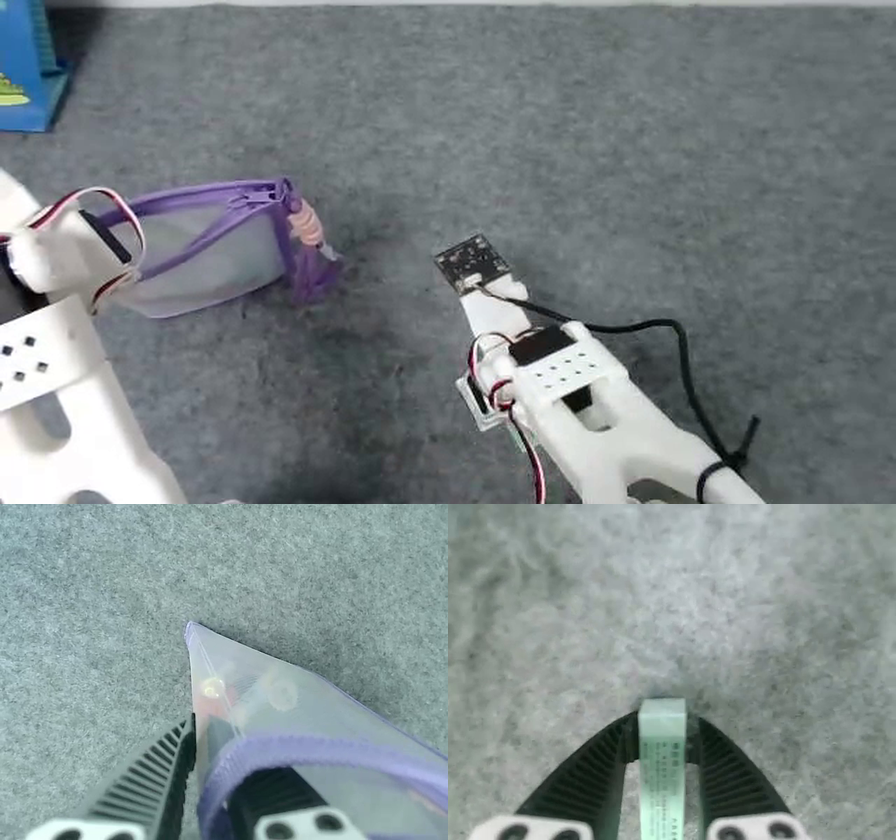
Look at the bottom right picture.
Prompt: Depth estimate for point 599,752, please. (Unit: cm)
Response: roughly 10.3 centimetres

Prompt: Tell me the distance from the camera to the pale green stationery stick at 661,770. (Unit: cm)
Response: roughly 11.4 centimetres

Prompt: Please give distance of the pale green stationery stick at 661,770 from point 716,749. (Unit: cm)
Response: roughly 2.2 centimetres

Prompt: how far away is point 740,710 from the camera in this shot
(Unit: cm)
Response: roughly 12.3 centimetres

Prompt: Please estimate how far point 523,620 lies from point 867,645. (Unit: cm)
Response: roughly 12.6 centimetres

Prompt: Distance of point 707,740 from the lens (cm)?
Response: roughly 11.1 centimetres

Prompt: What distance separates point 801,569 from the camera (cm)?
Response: roughly 11.1 centimetres

